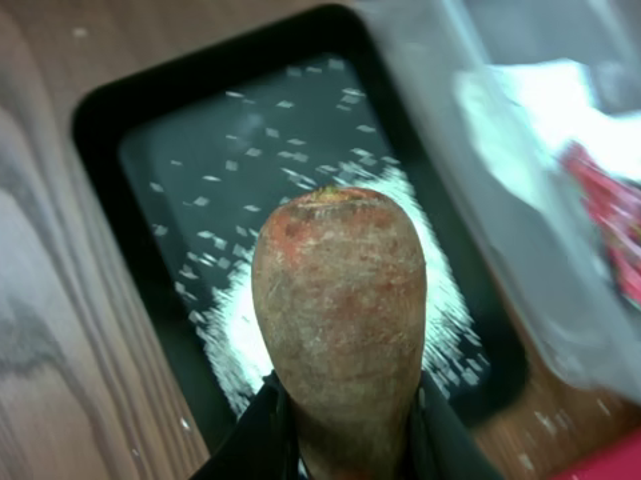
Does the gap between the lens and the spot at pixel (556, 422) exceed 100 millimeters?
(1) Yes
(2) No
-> (1) Yes
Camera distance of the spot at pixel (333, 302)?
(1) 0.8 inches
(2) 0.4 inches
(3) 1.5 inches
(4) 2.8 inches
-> (4) 2.8 inches
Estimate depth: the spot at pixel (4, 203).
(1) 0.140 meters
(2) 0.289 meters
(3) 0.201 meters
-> (2) 0.289 meters
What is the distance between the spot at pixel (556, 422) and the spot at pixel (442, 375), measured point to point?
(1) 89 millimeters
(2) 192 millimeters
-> (1) 89 millimeters
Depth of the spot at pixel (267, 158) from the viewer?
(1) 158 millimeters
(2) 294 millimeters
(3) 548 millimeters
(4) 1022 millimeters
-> (2) 294 millimeters
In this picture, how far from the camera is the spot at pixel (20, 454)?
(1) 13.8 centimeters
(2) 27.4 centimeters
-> (2) 27.4 centimeters
